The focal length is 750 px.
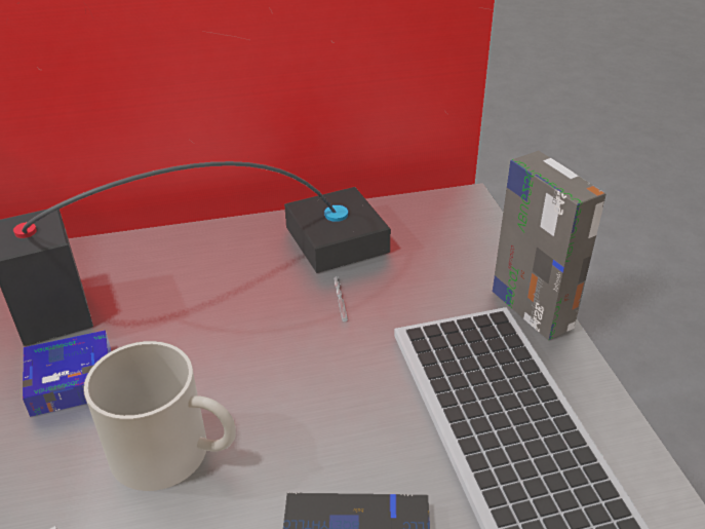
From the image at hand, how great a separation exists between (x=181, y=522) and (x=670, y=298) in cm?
157.9

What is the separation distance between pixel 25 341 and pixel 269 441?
297 mm

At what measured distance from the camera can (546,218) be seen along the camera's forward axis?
741 millimetres

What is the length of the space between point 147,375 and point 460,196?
0.512 meters

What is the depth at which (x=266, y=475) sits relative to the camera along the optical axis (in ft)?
2.205

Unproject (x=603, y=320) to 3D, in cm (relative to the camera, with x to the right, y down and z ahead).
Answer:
(61.3, 13.8, 182.7)

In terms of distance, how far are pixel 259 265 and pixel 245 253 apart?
3.1cm

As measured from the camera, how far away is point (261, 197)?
1052 millimetres

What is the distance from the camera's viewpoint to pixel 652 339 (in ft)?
5.822

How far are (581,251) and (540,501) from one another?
0.824 ft

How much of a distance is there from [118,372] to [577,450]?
415 millimetres

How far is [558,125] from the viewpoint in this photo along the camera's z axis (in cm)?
262.0

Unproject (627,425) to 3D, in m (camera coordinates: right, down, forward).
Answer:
(0.262, 0.153, 0.711)

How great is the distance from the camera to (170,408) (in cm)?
61.4

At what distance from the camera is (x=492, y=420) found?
696mm

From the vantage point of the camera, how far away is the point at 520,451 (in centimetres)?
66.8

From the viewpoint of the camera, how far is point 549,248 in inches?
29.60

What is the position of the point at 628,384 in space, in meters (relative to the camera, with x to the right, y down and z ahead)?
(0.614, 0.267, 1.662)
